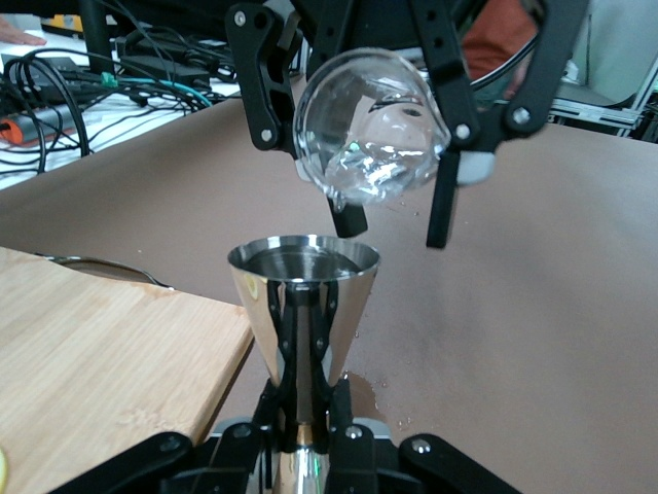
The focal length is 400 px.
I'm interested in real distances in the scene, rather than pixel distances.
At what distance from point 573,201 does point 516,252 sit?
0.239m

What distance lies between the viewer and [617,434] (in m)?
0.244

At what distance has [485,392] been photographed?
257 millimetres

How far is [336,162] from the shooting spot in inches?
6.44

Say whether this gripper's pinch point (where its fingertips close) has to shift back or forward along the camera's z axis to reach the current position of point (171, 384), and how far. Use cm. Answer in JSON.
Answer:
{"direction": "forward", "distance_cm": 4.5}

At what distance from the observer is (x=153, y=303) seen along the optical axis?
10.17 inches

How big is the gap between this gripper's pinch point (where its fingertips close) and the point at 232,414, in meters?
0.075

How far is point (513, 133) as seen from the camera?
14.7cm

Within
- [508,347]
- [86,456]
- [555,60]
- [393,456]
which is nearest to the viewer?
[393,456]

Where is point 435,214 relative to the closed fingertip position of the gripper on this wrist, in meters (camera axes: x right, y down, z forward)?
(0.053, -0.077, 0.001)

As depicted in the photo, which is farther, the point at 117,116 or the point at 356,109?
the point at 117,116

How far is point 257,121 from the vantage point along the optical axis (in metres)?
0.187

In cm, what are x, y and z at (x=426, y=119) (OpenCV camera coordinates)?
(3.5, -5.0, 15.1)

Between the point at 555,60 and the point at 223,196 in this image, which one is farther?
the point at 223,196

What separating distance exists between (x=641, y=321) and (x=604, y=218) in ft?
0.798

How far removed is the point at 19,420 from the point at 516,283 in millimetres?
372

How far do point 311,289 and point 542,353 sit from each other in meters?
0.260

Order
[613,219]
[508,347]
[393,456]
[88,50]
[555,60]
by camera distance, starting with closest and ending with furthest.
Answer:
[393,456], [555,60], [508,347], [613,219], [88,50]

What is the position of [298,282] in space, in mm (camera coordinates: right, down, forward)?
(-9, 8, 103)

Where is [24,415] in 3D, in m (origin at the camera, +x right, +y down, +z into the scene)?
(-0.143, 0.076, 0.184)

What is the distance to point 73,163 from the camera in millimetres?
453

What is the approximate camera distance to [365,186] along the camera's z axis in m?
0.163

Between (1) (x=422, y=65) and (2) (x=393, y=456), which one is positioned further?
(1) (x=422, y=65)

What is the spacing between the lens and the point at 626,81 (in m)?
1.665

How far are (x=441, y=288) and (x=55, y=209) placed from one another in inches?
14.16

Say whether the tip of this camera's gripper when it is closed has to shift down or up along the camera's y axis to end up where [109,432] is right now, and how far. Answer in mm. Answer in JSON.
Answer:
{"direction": "down", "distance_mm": 22}

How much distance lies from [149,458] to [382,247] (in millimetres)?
311
